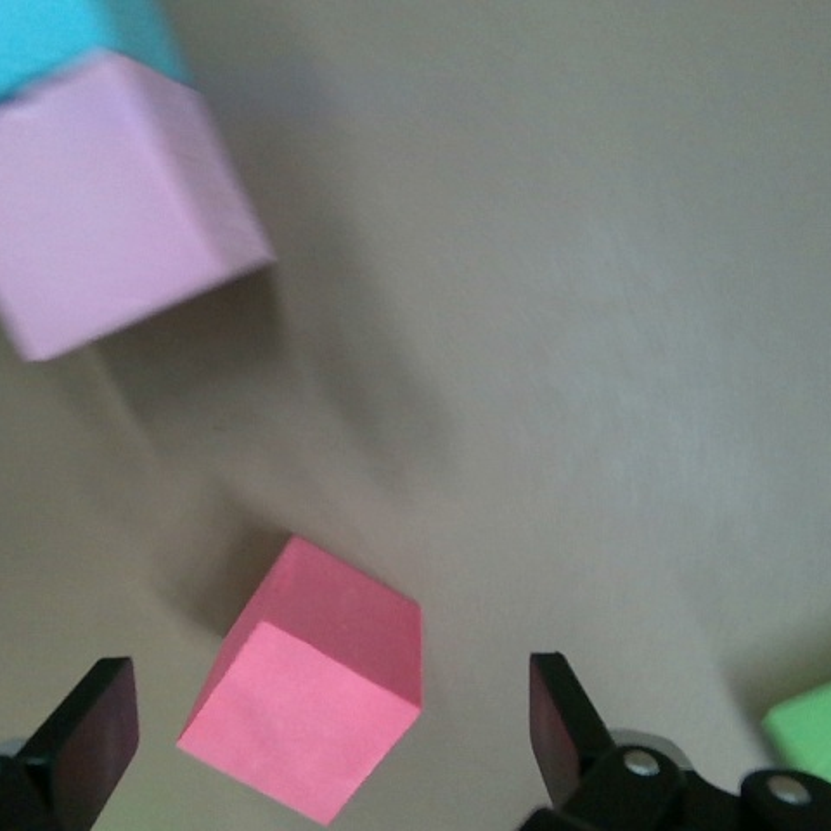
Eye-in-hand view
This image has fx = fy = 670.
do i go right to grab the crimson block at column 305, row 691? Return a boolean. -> false
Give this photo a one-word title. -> Blocks
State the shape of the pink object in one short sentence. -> It is shaped like a cube.
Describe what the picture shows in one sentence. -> Several coloured blocks rest on a plain greyish surface, with the black jaws of a gripper on either side of a pink one.
